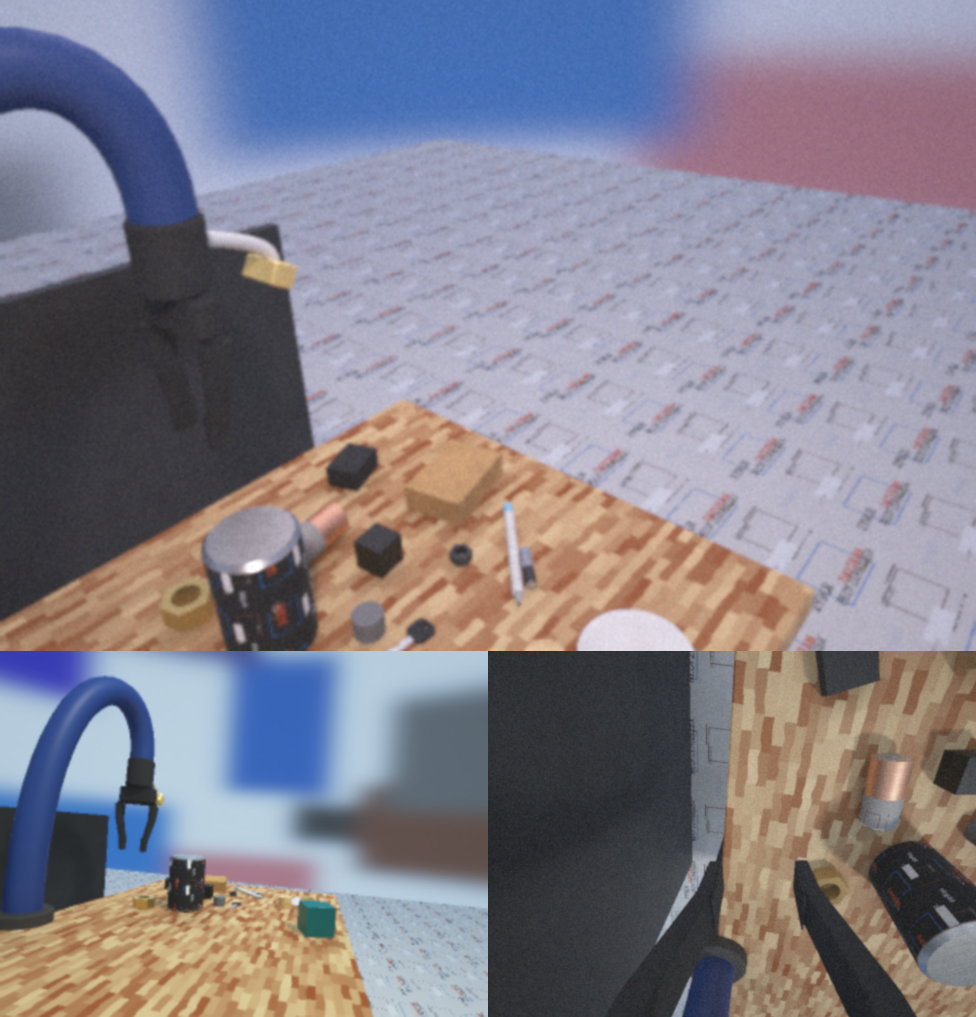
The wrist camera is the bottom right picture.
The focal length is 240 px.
Query: Distance of the nut at (834, 878) from the lens?
Result: about 24.9 cm
Query: How far away from the viewer does the battery at (885, 790) sit?
Result: about 18.5 cm
Query: Which is the more faraway one, pixel (494, 808) or pixel (596, 774)?
Result: pixel (596, 774)
Query: Where along the depth axis is the cube at (971, 771), counting from the camera?
Result: about 16.8 cm
Query: The can at (946, 917) — depth?
Result: about 15.9 cm
Query: Has pixel (643, 661) got more than 98 cm of space between it and the camera?
Result: no
